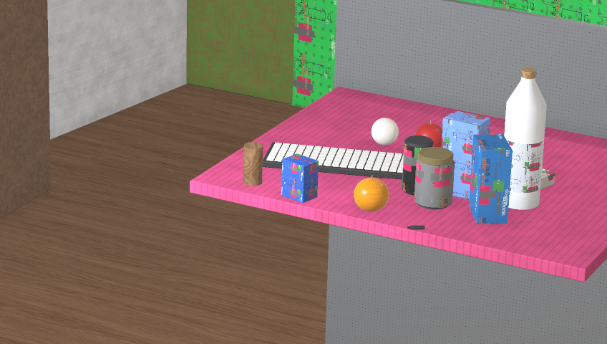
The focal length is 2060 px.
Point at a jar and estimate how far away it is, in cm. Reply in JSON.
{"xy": [434, 178], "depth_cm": 451.8}
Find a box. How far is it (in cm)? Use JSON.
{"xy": [299, 178], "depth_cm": 455.0}
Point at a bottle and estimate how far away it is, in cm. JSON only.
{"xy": [525, 140], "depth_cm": 450.4}
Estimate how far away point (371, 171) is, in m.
4.716
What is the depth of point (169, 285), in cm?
620.3
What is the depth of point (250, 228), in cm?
661.7
